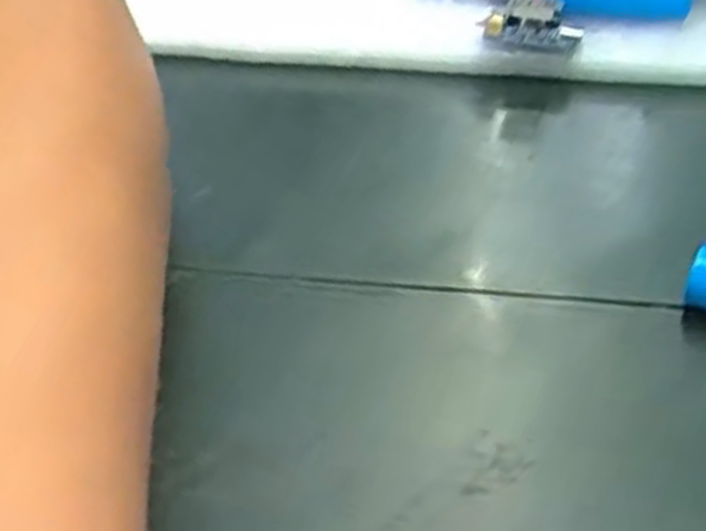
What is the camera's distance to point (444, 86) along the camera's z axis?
32.9 centimetres

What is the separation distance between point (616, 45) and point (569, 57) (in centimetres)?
1.9

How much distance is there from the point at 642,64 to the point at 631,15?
0.025 meters

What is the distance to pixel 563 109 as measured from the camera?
32.6 cm

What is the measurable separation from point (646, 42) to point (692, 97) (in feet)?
0.077

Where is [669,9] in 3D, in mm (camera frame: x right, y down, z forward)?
(106, -86, 341)

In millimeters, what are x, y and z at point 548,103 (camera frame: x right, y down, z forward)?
(62, -52, 324)

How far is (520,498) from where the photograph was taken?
0.191 metres

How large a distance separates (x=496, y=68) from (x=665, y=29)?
5.6cm

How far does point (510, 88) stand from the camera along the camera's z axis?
323 millimetres

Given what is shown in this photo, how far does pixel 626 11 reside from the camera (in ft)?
1.102

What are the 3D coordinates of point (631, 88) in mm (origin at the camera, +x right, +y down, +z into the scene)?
(88, -56, 321)

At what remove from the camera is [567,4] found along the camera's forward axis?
0.325m

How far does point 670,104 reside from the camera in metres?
0.324

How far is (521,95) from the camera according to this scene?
1.062 feet

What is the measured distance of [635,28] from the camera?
331 millimetres
